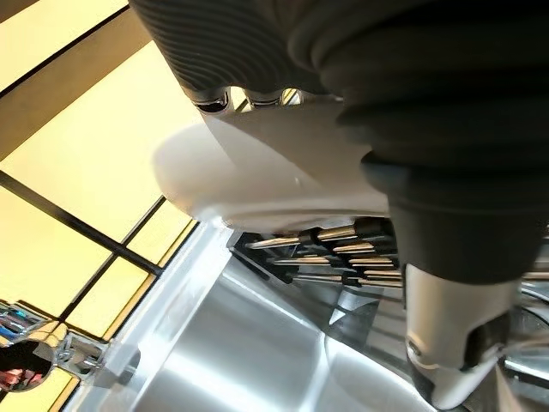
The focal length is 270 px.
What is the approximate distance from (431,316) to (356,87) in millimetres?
63

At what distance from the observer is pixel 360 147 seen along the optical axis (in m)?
0.080

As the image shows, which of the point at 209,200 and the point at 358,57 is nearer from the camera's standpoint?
the point at 358,57

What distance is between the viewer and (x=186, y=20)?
67 mm

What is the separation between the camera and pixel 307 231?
19.0 cm

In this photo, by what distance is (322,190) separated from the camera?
0.093 metres

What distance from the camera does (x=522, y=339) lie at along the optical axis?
12.6 cm

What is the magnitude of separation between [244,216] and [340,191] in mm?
50

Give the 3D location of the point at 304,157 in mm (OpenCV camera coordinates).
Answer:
(8, -22, 90)

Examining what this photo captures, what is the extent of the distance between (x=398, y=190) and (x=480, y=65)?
0.086 feet

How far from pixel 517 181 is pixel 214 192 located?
10.3cm

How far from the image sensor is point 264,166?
0.325 feet

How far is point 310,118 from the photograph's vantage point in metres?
0.086

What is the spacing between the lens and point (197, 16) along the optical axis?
6.6 centimetres

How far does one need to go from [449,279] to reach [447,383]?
46mm

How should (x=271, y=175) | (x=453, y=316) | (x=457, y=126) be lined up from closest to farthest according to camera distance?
1. (x=457, y=126)
2. (x=453, y=316)
3. (x=271, y=175)

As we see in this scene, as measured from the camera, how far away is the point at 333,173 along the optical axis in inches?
3.45

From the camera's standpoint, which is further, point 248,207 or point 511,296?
point 248,207

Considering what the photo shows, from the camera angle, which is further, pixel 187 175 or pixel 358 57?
pixel 187 175

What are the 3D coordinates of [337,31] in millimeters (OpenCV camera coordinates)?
(11, -35, 50)

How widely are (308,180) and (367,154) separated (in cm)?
2.9

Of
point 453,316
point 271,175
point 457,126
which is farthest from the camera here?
point 271,175

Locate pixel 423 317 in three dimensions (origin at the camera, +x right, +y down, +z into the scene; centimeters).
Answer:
(4.1, 2.7, 7.7)
